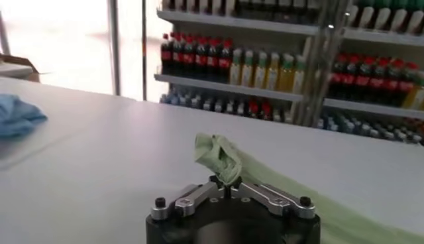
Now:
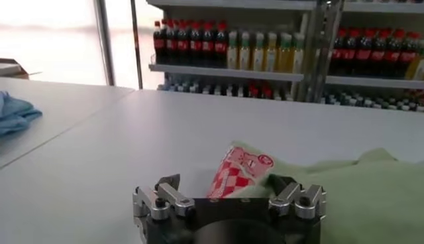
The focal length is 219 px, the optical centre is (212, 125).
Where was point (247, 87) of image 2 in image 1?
[248, 103]
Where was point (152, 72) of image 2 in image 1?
[156, 81]
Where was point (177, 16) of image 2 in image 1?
[185, 30]
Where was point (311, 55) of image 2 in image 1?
[311, 77]
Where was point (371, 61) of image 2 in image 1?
[370, 87]
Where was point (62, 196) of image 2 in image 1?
[59, 200]
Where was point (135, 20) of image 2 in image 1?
[145, 31]
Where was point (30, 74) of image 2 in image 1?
[40, 73]
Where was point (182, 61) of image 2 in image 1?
[186, 73]
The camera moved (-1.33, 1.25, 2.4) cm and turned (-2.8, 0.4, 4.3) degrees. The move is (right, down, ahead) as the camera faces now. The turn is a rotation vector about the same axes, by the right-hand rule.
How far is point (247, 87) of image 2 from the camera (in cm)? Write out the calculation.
Same point in image 1: (248, 103)
Lens distortion: small
Without the rotation = (248, 103) rotated by (2.8, -0.4, -4.3) degrees = (244, 90)
Parallax in x = 244 - 247 = -3 px, too small to triangulate
Estimated depth: about 141.5 cm
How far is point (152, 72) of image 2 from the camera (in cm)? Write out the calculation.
Same point in image 1: (156, 81)
Lens distortion: small
Without the rotation = (156, 81) rotated by (2.8, -0.4, -4.3) degrees = (150, 74)
Parallax in x = 150 - 152 = -2 px, too small to triangulate
Estimated depth: about 183.1 cm
